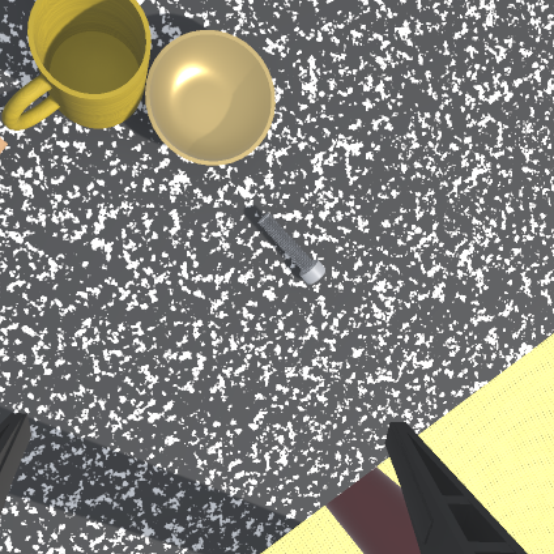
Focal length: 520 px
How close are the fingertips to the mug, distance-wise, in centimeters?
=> 35.1
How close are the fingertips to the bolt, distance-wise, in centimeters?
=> 31.7
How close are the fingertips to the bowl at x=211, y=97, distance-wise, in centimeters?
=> 34.1
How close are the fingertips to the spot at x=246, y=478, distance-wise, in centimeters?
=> 35.3
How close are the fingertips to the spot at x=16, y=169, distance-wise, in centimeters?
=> 33.2
